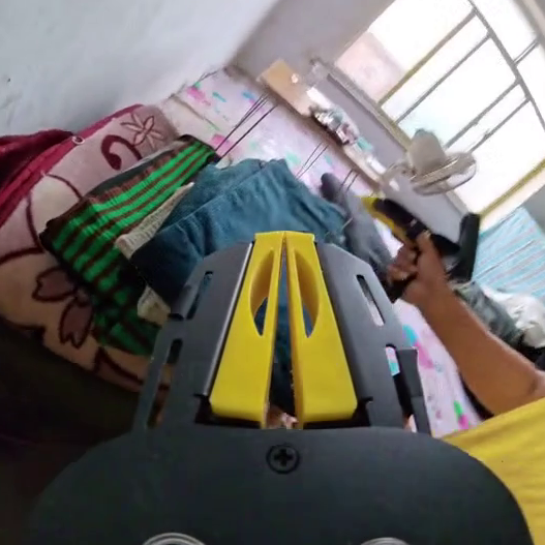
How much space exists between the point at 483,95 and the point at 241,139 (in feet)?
7.762

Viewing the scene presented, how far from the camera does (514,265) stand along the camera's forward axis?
212.1cm

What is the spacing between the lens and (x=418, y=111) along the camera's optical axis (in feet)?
6.959

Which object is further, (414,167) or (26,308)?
(414,167)

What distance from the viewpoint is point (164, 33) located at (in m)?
0.523

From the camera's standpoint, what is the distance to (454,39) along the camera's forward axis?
1598mm

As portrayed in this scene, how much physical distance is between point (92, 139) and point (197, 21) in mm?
549

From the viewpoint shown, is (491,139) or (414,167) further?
(491,139)

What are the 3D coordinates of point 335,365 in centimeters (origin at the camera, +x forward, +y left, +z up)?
(7.4, -1.6, -2.5)

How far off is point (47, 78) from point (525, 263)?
313.5cm

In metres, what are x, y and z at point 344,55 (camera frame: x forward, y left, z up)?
(1.845, -0.576, 1.693)

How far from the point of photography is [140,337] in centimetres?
27.0

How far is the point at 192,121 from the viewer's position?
1.025m

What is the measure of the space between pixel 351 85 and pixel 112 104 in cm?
208.7

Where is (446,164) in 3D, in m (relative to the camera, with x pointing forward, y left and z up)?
(0.725, -0.512, 0.304)

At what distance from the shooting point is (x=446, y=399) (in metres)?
1.076

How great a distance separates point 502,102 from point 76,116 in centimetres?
315.8

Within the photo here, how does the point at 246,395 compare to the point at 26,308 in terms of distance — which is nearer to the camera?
the point at 246,395

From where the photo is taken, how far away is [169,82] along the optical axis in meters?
0.842

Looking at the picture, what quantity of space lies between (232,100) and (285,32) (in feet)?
2.998

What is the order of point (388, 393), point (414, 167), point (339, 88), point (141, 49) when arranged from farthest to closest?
point (339, 88) > point (414, 167) > point (141, 49) > point (388, 393)

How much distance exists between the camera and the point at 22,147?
275 millimetres

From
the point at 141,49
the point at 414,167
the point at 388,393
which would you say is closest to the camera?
the point at 388,393
